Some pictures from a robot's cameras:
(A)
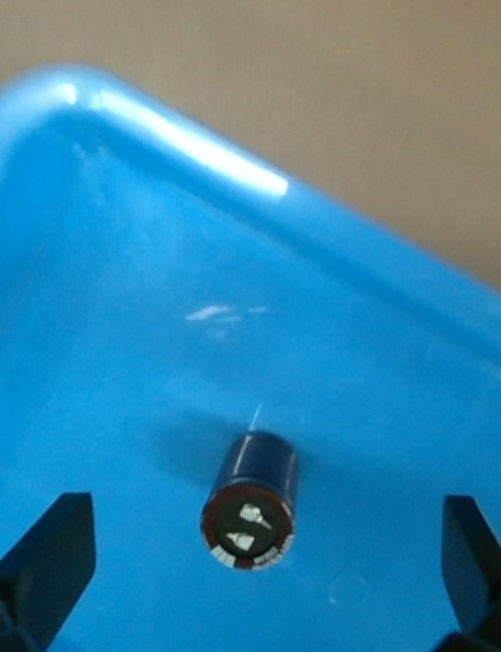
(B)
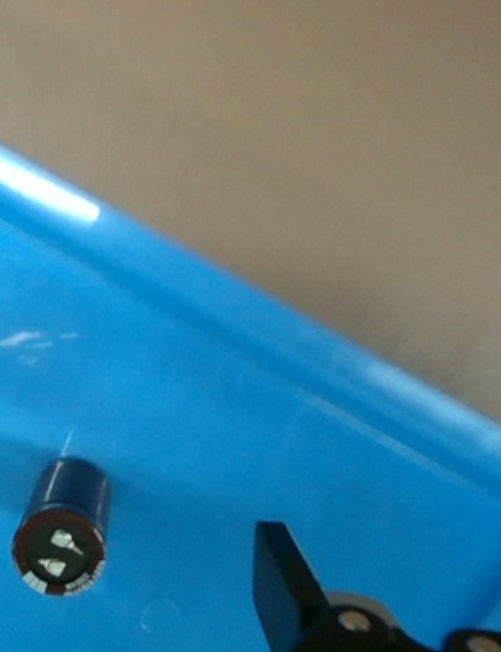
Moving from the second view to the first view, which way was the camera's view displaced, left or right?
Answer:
left
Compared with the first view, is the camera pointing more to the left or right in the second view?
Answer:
right
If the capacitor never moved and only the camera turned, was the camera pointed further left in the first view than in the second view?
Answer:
yes
